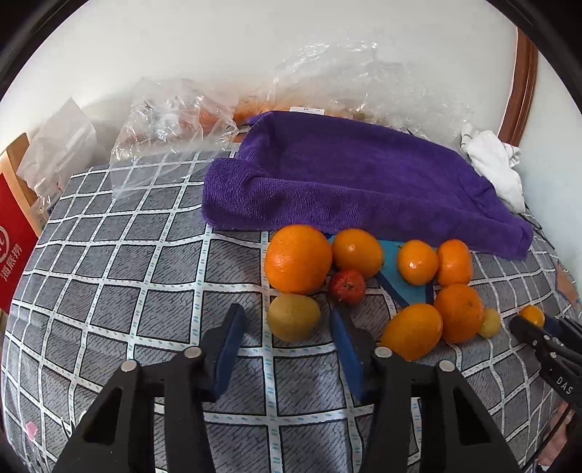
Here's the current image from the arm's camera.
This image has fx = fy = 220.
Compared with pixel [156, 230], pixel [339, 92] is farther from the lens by 16.1 centimeters.
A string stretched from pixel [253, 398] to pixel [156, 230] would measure 14.8 centimeters.
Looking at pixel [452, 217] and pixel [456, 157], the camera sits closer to pixel [452, 217].
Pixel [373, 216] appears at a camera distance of 15.8 centimeters.
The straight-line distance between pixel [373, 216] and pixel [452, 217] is 8.1 centimeters.
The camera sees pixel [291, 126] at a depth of 27.5 centimeters.
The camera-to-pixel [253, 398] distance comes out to 9.3 centimeters.
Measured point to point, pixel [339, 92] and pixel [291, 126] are 15.6 centimeters apart.
